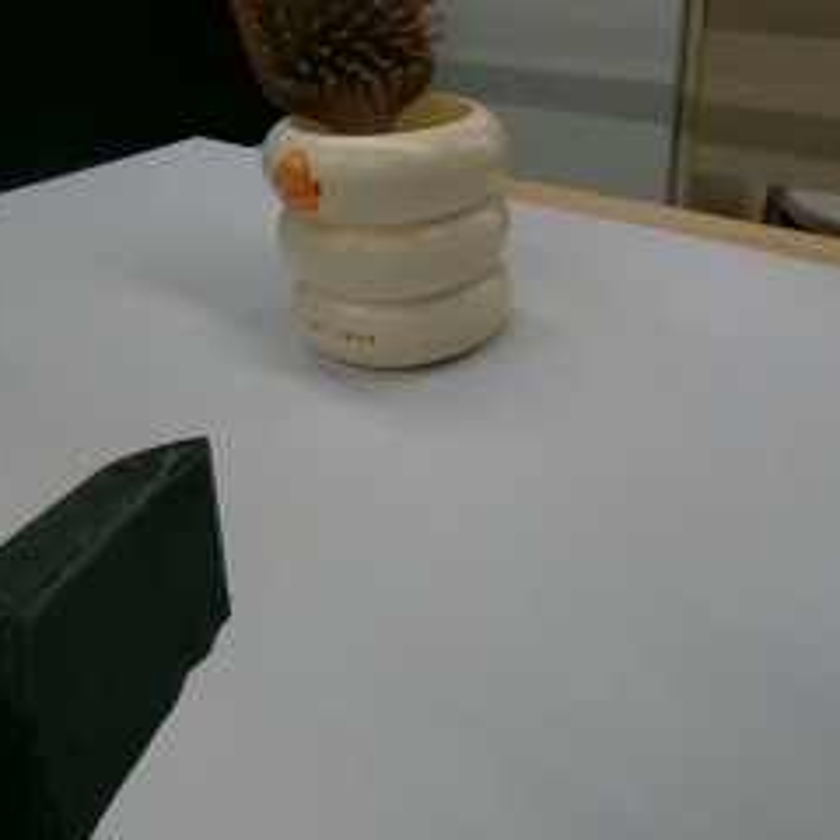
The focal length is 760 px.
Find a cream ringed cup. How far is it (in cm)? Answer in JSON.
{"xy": [393, 232], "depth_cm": 30.2}
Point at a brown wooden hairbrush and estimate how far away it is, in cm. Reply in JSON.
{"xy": [334, 61], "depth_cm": 30.6}
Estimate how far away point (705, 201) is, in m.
1.649
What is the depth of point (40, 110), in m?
0.905
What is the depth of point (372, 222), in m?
0.297
